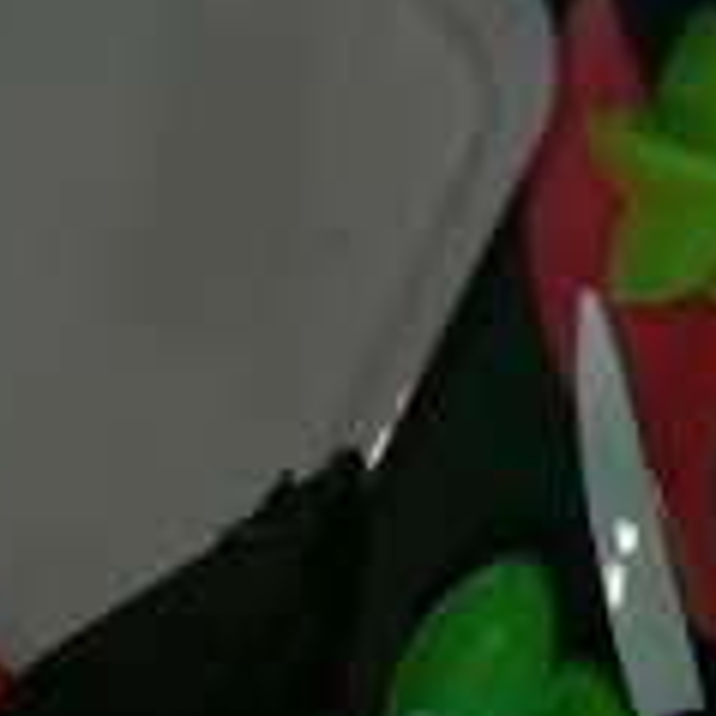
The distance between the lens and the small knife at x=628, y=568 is 203 mm.
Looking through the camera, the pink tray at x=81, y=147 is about 218 mm away.
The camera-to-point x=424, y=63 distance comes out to 194 mm.
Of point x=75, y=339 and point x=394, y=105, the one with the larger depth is point x=75, y=339.
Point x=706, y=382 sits 190 mm from the camera.
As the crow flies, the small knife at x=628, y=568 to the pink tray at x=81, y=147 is 139 mm.
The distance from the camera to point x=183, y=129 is 211 mm.
